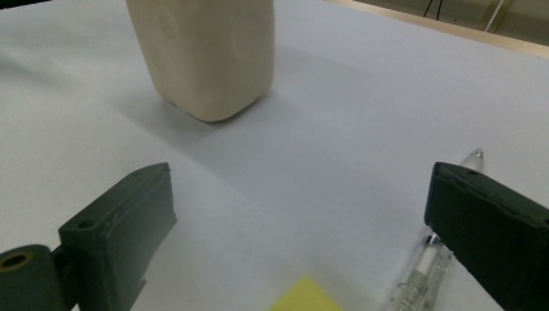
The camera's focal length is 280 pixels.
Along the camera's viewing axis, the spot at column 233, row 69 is 188 millimetres out.
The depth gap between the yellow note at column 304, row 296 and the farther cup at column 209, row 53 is 51 millimetres.
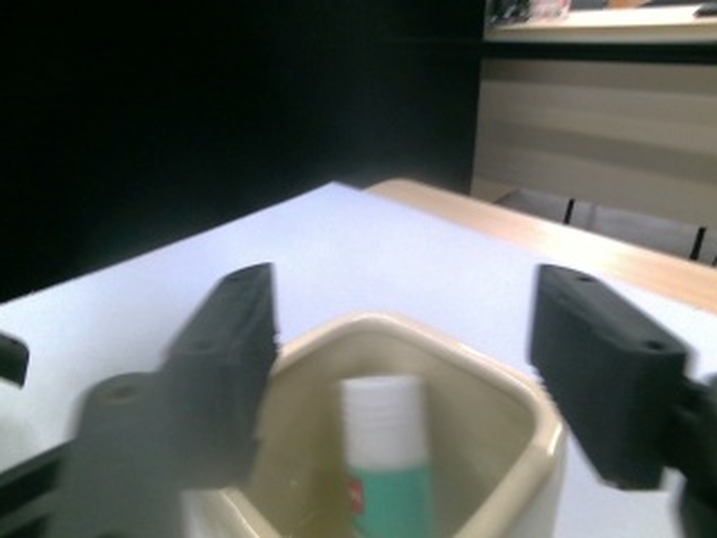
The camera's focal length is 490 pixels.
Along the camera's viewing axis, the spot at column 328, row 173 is 1006 millimetres out.
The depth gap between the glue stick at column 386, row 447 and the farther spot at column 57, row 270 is 580 millimetres.
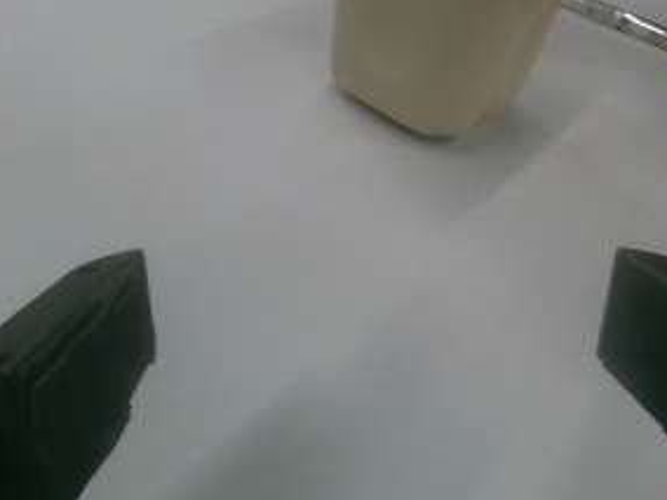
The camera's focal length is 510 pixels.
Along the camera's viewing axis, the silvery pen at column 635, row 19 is 343 millimetres out.
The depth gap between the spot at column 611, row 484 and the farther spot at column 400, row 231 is 55 millimetres.
